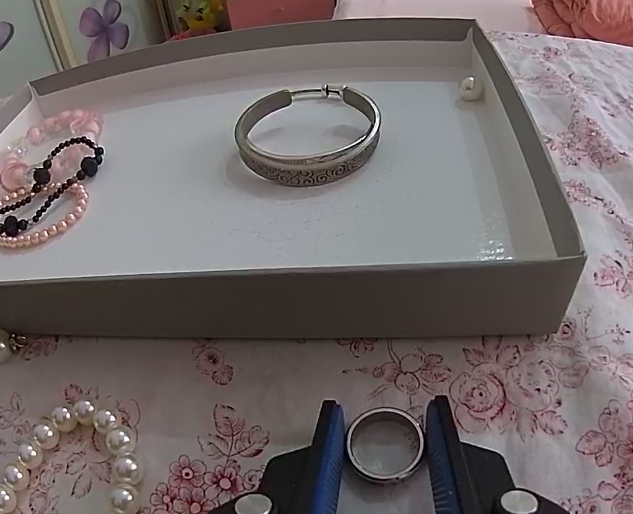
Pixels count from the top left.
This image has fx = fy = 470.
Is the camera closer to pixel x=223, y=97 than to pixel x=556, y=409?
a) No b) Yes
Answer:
a
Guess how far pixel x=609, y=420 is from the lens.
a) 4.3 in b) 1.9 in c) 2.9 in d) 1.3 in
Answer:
a
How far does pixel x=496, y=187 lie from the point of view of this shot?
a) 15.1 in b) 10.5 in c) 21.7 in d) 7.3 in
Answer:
d
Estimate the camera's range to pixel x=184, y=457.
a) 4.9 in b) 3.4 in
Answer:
a
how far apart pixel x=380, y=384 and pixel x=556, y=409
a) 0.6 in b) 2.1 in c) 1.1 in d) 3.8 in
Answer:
b
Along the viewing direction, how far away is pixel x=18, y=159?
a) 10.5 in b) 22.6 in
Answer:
a
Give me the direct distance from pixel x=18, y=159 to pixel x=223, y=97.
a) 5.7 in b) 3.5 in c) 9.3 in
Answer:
a
